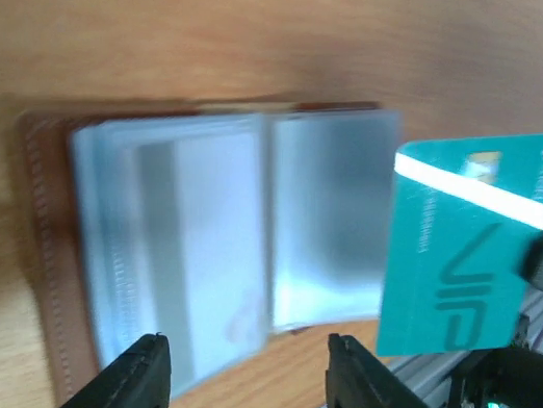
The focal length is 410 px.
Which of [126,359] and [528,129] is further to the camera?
[528,129]

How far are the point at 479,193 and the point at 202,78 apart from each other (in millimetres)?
99

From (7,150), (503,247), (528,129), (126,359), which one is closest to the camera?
(126,359)

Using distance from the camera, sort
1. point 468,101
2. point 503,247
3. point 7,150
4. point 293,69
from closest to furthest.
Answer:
point 7,150 < point 503,247 < point 293,69 < point 468,101

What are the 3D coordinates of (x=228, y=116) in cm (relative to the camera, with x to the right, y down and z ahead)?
(-1.5, -3.0, 13.8)

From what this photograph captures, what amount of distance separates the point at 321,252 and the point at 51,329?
0.11m

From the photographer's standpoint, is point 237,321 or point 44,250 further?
point 237,321

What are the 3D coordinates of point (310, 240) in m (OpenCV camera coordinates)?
(0.016, 0.016, 0.174)

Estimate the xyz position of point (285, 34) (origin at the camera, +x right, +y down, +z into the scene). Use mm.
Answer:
(5, -67, 164)

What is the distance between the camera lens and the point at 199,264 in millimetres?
137

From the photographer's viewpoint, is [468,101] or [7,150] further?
[468,101]

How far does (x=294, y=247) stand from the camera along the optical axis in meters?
0.17

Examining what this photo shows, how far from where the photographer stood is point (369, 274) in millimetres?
185

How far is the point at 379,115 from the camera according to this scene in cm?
17.4

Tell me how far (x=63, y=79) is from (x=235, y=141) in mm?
56

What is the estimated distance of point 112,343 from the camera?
0.403 feet

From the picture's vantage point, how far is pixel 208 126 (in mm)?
132

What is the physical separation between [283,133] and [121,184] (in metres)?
0.07

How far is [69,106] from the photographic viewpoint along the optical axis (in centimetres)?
11.0

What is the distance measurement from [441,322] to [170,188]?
109 mm

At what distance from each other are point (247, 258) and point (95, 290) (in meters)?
0.06

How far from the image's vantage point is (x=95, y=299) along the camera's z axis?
4.63 inches

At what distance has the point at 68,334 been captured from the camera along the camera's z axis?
0.12 m
